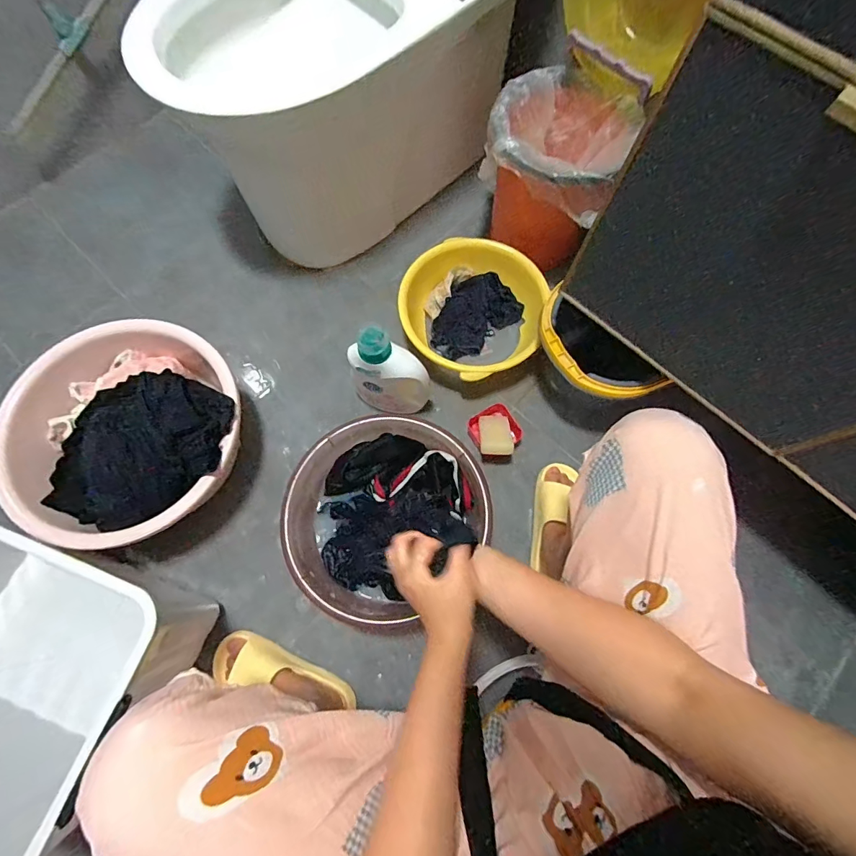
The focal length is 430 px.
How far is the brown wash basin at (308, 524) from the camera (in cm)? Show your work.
Opposite edges: (385, 415), (385, 633)
True size ≈ 39.5 cm
Size in pixels = 633 − 415 = 218 px
Depth = focal length × true size ÷ size in pixels = 430 × 39.5 ÷ 218 = 77.9 cm
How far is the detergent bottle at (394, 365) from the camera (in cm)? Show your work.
Opposite edges: (349, 347), (425, 407)
True size ≈ 17.7 cm
Size in pixels = √((425 − 349)² + (407 − 347)²) = 97 px
Depth = focal length × true size ÷ size in pixels = 430 × 17.7 ÷ 97 = 78.5 cm
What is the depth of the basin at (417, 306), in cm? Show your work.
Opposite edges: (397, 296), (549, 296)
True size ≈ 32.7 cm
Size in pixels = 549 − 397 = 152 px
Depth = focal length × true size ÷ size in pixels = 430 × 32.7 ÷ 152 = 92.5 cm
